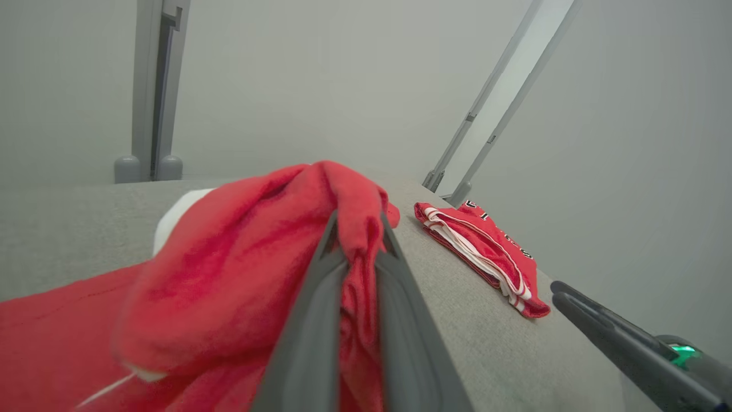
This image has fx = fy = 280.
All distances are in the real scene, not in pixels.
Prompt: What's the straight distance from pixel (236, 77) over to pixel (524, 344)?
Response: ~611 millimetres

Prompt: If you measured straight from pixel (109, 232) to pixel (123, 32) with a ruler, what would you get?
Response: ~353 millimetres

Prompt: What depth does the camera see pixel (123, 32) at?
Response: ~390 millimetres

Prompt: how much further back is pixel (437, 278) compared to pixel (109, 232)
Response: ~105 millimetres

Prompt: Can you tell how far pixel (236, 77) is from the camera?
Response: ~530 millimetres

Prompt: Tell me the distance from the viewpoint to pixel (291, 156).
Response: ~712 millimetres

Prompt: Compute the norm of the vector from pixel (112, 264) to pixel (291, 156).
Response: ~542 millimetres

